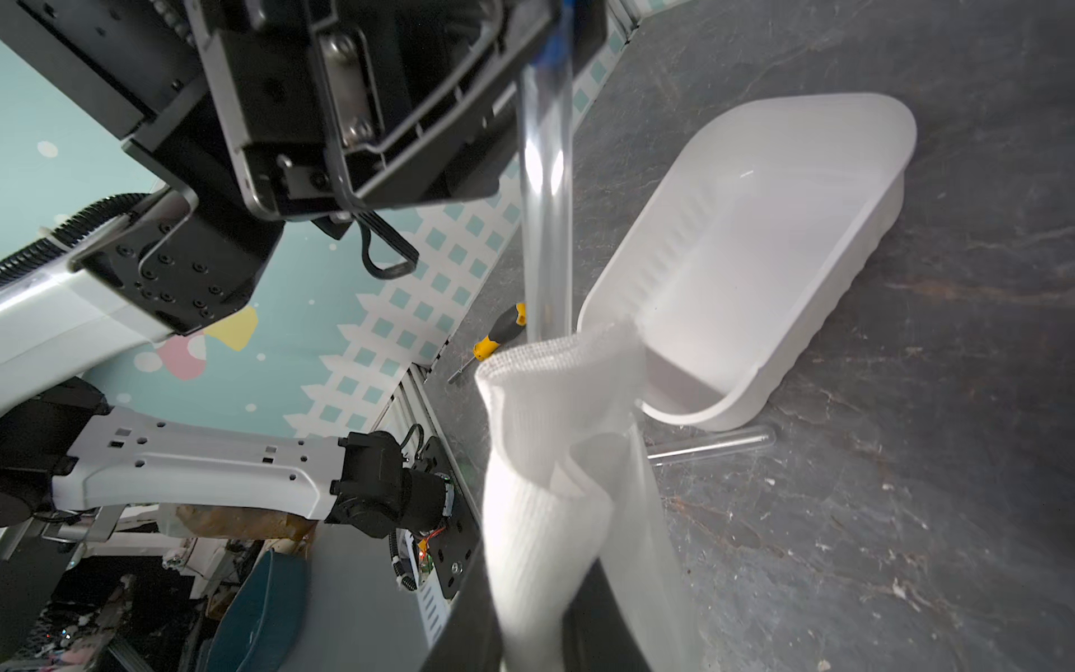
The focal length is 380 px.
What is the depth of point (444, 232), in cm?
68.7
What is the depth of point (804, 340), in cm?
25.6
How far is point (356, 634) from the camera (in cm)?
51.5
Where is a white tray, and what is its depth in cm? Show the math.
Location: (770, 211)
Edge pixels: (662, 181), (836, 301)
Size in the image = √((836 − 662)² + (301 − 181)²) = 211 px
Actual size ≈ 16.8 cm
Distance from the camera = focal length × actual size / size in the image = 380 × 16.8 / 211 = 30.3 cm
